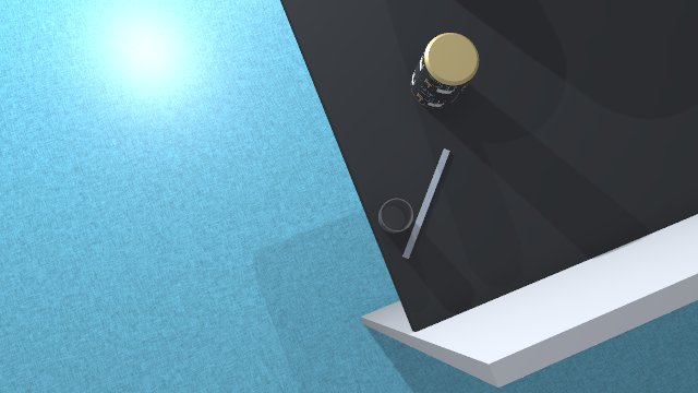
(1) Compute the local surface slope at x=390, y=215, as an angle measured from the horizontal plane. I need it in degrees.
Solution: About 0 degrees.
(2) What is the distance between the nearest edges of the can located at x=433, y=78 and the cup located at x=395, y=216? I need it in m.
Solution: About 0.15 m.
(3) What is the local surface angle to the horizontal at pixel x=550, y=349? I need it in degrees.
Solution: About 0 degrees.
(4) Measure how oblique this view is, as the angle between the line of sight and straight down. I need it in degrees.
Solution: About 10 degrees.
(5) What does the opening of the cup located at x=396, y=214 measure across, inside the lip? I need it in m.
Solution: About 0.04 m.
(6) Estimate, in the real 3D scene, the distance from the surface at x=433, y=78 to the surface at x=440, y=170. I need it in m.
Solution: About 0.15 m.
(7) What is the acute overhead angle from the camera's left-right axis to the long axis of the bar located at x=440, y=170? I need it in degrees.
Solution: About 68 degrees.
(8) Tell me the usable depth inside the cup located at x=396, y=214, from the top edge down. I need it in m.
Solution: About 0.04 m.
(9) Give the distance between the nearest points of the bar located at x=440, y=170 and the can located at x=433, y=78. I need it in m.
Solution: About 0.06 m.
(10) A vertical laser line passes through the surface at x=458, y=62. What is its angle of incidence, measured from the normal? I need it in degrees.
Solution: About 0 degrees.
